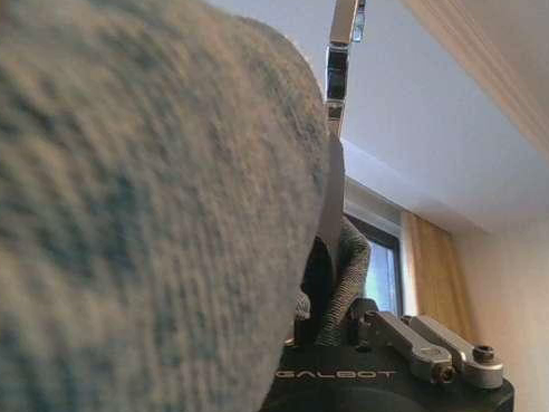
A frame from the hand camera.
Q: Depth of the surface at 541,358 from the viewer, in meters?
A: Roughly 2.483 meters
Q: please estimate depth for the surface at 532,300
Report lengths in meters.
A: Roughly 2.624 meters
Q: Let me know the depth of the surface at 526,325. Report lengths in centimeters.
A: Roughly 260.3 centimeters
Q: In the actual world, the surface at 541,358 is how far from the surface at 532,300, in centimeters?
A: Roughly 34.8 centimeters
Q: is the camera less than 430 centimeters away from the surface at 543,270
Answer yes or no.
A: Yes
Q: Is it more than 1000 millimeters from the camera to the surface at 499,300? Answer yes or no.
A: Yes
